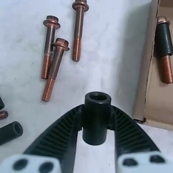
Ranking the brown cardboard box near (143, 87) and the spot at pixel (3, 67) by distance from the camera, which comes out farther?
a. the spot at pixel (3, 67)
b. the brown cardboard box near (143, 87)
a.

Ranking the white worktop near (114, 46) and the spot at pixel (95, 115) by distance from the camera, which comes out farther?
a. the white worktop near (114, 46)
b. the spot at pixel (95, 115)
a.

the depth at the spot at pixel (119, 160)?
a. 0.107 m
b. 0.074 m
b.

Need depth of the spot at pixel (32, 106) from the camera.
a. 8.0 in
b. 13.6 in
a.

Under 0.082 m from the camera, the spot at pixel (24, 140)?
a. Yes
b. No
b.

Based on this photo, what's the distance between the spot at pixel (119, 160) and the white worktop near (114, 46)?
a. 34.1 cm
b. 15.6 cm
b.

